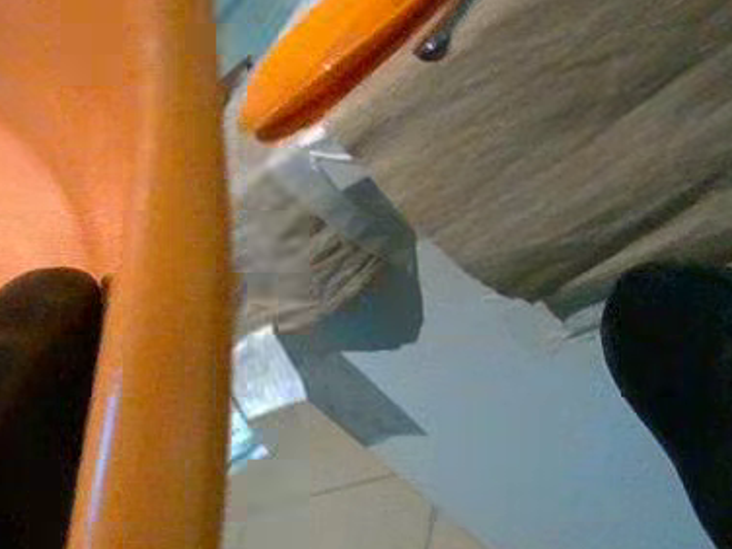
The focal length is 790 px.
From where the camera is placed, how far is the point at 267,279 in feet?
1.50

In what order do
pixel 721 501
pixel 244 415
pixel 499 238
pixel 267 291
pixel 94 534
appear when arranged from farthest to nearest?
pixel 244 415 > pixel 267 291 > pixel 499 238 > pixel 721 501 > pixel 94 534

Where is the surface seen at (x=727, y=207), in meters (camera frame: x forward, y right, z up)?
(0.363, 0.161, 0.030)

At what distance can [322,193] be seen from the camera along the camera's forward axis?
41.2 cm

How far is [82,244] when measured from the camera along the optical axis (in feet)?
0.35

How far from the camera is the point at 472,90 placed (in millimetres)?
346

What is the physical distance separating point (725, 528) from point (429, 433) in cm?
49.5

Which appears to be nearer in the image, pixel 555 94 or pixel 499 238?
pixel 555 94

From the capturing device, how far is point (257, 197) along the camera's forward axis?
423mm

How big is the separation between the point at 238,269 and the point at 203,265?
1.340 feet

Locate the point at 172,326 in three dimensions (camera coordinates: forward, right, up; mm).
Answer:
(59, -15, -4)

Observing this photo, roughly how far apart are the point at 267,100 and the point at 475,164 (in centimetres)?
15.5

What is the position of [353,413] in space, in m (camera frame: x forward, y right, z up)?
(0.584, -0.010, -0.101)

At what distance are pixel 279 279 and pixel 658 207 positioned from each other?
206 millimetres

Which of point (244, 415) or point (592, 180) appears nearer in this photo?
point (592, 180)

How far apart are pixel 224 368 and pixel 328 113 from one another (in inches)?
13.42

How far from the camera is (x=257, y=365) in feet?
1.71

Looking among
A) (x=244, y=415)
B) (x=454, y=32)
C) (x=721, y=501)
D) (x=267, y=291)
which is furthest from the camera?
(x=244, y=415)

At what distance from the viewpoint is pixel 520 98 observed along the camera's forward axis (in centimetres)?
34.2

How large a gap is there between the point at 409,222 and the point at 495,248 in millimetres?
44

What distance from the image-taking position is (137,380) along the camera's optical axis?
0.189 feet

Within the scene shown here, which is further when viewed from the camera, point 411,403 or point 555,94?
point 411,403

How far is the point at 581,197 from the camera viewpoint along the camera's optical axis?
0.37 m
